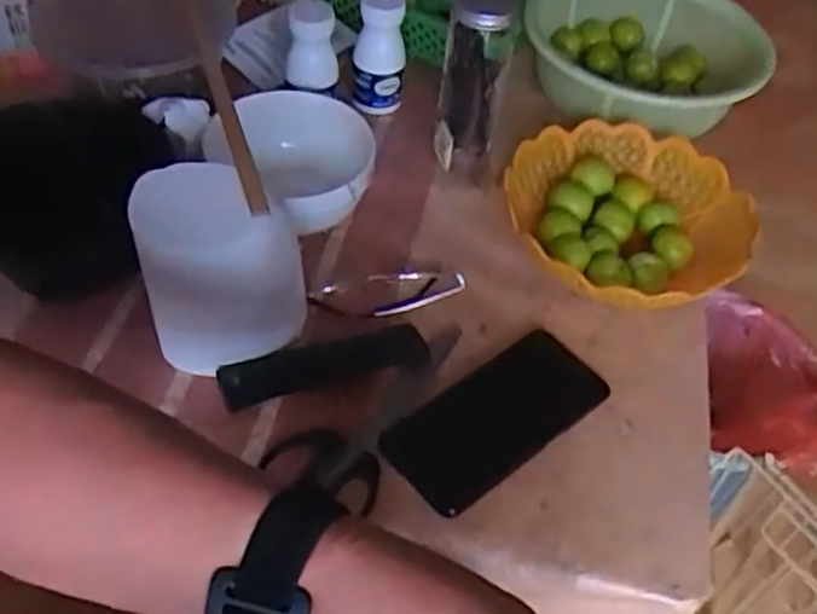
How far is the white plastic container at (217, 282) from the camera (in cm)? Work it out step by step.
Edges: (197, 162), (245, 361)
Actual span across the view: about 13.8 cm
Apparent span = sqrt((245 - 197)^2 + (361 - 162)^2) = 205 px
Focal length: about 830 px
Distance from the camera = focal length * actual span / apparent span = 830 * 13.8 / 205 = 55.9 cm
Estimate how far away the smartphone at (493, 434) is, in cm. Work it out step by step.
Edges: (411, 485), (577, 355)
Actual span across the view: about 14.7 cm
Apparent span = sqrt((577 - 411)^2 + (485 - 355)^2) = 211 px
Distance from the camera = focal length * actual span / apparent span = 830 * 14.7 / 211 = 57.8 cm
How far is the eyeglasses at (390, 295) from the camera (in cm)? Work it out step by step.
Edges: (309, 303), (466, 280)
Actual span across the view: about 12.2 cm
Apparent span = sqrt((466 - 309)^2 + (303 - 280)^2) = 159 px
Distance from the camera = focal length * actual span / apparent span = 830 * 12.2 / 159 = 63.7 cm
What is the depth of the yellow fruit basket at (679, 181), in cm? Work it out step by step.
Edges: (509, 214), (755, 214)
Actual span across the view: about 20.4 cm
Apparent span = 755 - 509 = 246 px
Distance from the camera = focal length * actual span / apparent span = 830 * 20.4 / 246 = 68.8 cm
